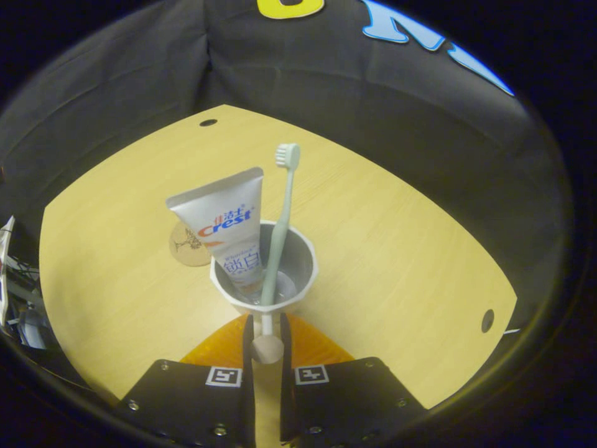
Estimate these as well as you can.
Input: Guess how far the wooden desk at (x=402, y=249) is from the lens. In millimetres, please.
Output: 276 millimetres
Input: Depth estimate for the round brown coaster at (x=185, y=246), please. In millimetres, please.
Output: 239 millimetres
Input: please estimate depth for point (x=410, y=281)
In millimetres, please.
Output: 243 millimetres
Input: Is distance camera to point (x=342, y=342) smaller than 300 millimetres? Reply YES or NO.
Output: YES
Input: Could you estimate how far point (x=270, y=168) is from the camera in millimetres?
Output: 353 millimetres
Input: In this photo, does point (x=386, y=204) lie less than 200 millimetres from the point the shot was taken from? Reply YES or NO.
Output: NO
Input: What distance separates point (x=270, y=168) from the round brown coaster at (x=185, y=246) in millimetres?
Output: 209 millimetres
